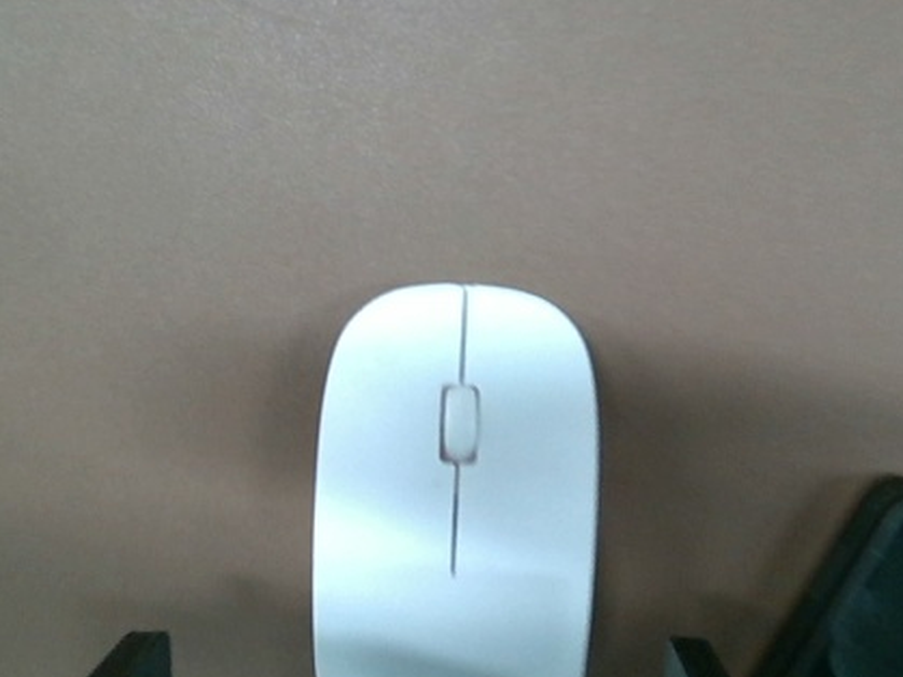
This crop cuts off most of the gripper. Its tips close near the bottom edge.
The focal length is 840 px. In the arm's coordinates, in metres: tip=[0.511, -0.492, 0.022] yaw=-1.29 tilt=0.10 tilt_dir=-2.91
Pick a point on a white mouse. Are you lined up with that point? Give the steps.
White mouse: at (460, 527)
Going straight down, the gripper lands at: (424, 619)
Gap right in the picture ~ 0.008 m
Gap up in the picture ~ 0.021 m
Picture right, in the arm's axes = (cos(yaw), sin(yaw)) = (cos(-1.29), sin(-1.29)) = (0.277, -0.961)
Picture up, in the arm's axes = (-sin(yaw), cos(yaw)) = (0.961, 0.277)
Move = gap right * picture right + gap up * picture up = 0.008 * (0.277, -0.961) + 0.021 * (0.961, 0.277) = (0.022, -0.002) m
New position = tip + move = (0.511, -0.492) + (0.022, -0.002) = (0.533, -0.494) m
Length of the move = sqrt(0.022**2 + (-0.002)**2) = 0.022 m
Lined up (within 0.02 m)? 0.022 >= 0.02, so no
